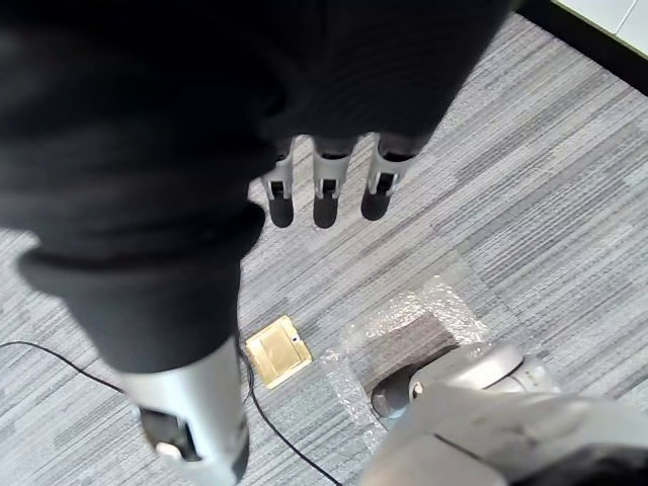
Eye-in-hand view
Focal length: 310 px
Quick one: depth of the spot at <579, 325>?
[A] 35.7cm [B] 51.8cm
B
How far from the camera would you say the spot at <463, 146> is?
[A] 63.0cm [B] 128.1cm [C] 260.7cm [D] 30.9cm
A
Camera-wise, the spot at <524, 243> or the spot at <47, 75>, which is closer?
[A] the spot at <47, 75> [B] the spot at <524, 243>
A
